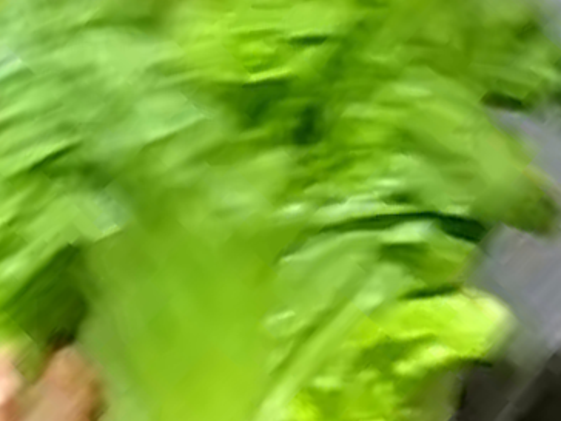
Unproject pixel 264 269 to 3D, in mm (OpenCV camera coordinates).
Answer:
(-4, 13, 266)

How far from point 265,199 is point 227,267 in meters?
0.017

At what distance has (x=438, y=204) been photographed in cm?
27.1

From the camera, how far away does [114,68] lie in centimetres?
26.1

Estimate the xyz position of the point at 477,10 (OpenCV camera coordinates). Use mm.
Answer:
(47, -49, 296)

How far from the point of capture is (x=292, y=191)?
26.6 cm

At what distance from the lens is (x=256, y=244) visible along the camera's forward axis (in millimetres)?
263

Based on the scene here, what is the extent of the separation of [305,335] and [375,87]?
0.205 ft

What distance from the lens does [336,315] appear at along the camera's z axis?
0.273 meters

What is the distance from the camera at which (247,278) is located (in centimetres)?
26.5

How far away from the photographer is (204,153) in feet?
0.851

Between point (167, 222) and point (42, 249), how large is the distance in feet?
0.102

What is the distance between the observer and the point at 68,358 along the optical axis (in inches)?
11.75

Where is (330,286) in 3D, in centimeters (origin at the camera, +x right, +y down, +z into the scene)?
(1.1, 1.7, 27.1)

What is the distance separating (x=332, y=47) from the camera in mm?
284

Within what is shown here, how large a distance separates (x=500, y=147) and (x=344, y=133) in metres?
0.036
